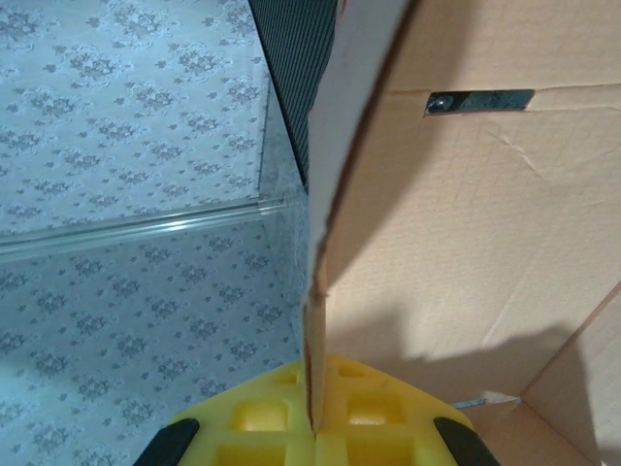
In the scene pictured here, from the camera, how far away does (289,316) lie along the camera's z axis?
735 mm

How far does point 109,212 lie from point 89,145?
19.0cm

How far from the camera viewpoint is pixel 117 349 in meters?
0.681

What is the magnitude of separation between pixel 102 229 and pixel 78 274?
0.097 m

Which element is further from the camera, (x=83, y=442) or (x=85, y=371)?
(x=85, y=371)

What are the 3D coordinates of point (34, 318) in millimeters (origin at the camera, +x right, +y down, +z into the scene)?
(-503, 155, 680)

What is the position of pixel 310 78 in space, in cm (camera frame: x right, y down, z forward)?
(-0.1, -8.7, 21.2)

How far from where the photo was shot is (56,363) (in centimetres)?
65.1

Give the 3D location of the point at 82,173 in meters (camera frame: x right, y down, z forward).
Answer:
(-0.386, -0.101, 0.634)

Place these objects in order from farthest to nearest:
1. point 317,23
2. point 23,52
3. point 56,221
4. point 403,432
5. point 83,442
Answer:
1. point 56,221
2. point 83,442
3. point 23,52
4. point 317,23
5. point 403,432

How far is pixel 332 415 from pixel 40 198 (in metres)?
0.762

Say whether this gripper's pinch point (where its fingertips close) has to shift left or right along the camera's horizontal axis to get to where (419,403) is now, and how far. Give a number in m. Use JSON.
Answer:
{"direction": "right", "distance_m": 0.018}

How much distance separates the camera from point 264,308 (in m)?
0.764

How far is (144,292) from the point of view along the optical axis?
73.8 centimetres

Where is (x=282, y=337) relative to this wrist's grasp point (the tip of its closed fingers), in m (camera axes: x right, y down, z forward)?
(-0.058, 0.168, 0.648)

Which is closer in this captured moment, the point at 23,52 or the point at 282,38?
the point at 282,38

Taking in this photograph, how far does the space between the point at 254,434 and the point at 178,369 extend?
27.45 inches

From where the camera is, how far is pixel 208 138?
25.47 inches

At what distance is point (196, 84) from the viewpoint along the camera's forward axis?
1.793 feet

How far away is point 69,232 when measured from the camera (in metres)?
0.743

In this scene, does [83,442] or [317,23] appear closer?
[317,23]

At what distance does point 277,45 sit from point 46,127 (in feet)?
1.480

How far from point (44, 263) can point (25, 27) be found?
0.468 meters

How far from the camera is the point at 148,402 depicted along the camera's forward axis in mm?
648

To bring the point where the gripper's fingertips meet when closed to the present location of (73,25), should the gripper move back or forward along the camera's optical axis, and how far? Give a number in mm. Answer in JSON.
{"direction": "forward", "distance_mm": 337}

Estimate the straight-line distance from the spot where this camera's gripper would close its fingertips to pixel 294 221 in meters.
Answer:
0.468

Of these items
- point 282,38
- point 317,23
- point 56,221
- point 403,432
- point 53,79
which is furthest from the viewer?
point 56,221
